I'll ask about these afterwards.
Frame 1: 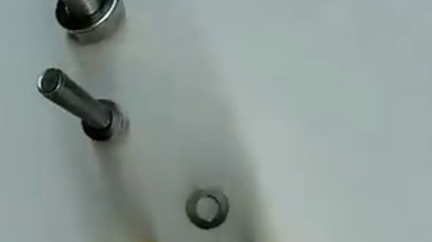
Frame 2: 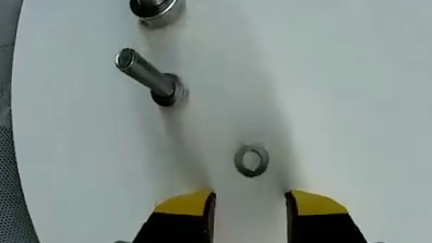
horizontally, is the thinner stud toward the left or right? left
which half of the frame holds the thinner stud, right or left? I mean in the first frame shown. left
